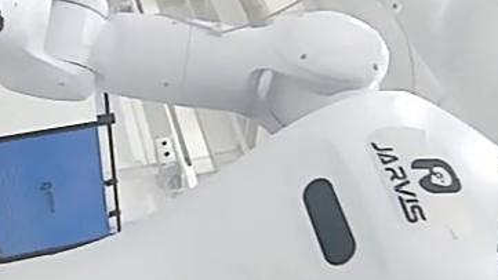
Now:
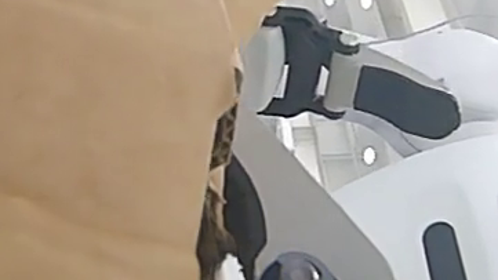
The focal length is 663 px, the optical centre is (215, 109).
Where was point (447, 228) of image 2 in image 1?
[325, 183]
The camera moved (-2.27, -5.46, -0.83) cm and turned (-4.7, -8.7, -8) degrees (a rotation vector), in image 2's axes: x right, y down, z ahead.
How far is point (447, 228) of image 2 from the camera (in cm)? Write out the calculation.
In image 1: (325, 183)
Lens distortion: small
Corrected for the turn = (325, 183) rotated by (4.7, 8.7, 8) degrees = (422, 152)
Shift in y = 152 - 228 = -76 px
Pixels from centre = 152 - 109 = 43 px
Depth = (focal length · move down - pixels from centre · move ahead) / shift = (663 · (-5.46) - 43 · (-0.83)) / (-76) = (-3619.98 - (-35.69)) / (-76) = -3584.29 / (-76) = 47.2 cm
